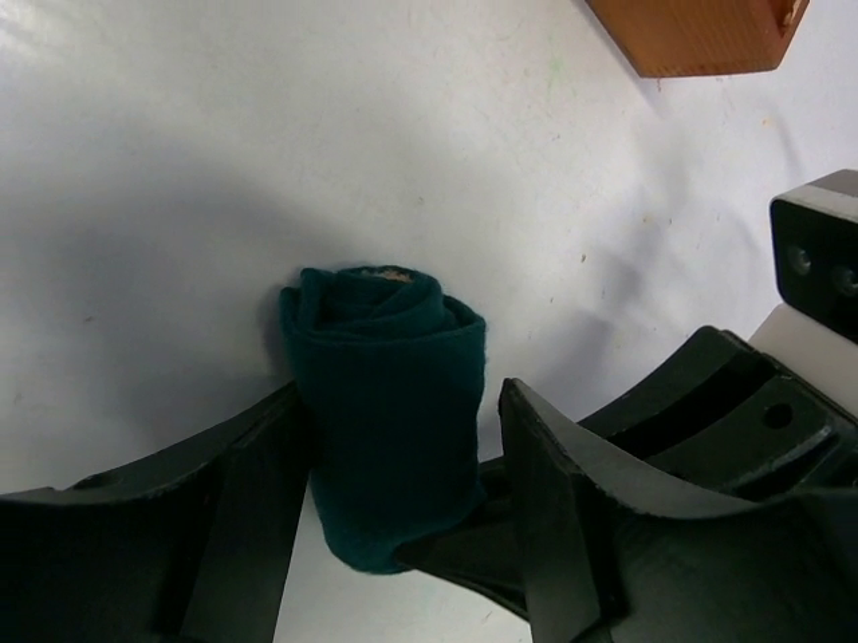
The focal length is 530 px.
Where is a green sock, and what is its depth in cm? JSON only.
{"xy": [390, 403], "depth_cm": 12.8}
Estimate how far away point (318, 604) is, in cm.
18.4
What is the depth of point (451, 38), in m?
0.145
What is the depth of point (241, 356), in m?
0.137
